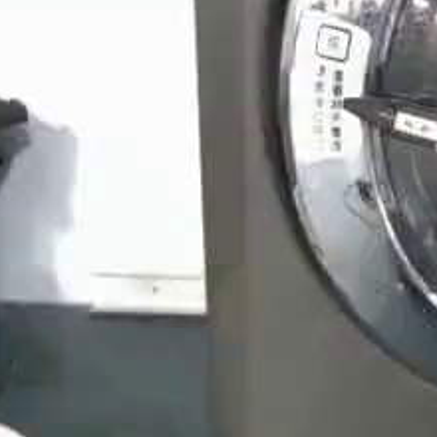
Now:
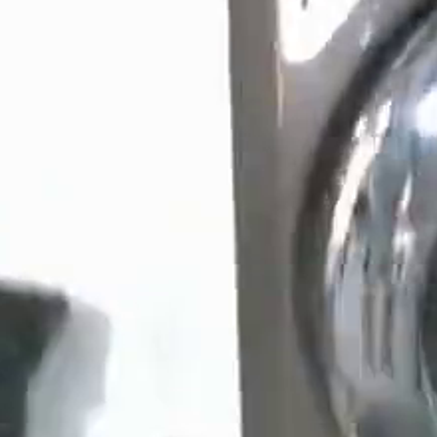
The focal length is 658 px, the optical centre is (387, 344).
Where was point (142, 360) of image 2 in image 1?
[109, 184]
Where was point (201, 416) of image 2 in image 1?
[173, 246]
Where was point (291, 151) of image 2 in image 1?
out of view
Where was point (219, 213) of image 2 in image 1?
[190, 23]
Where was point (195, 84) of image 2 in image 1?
out of view
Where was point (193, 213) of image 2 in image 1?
[162, 21]
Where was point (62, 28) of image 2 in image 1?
out of view
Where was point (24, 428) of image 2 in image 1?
out of view
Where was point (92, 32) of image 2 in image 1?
out of view
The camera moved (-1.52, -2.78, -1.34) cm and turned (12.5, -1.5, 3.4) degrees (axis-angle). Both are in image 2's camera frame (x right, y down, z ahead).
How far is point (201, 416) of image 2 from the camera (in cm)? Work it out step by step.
Same point in image 1: (173, 246)
Lens distortion: small
With the camera's turn undone = (173, 246) rotated by (-12.5, 1.5, -3.4) degrees = (192, 403)
Disparity in y = 403 - 416 = -13 px
Pixels from centre = 403 - 344 = 59 px
Depth = (focal length * move down - pixels from centre * move ahead) / disparity = (658 * (-2.78) - 59 * (-1.34)) / (-13) = (-1829.24 - (-79.06)) / (-13) = -1750.18 / (-13) = 134.6 cm
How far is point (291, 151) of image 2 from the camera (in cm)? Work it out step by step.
Same point in image 1: out of view, so can't triangulate
Depth ≈ 51.8 cm
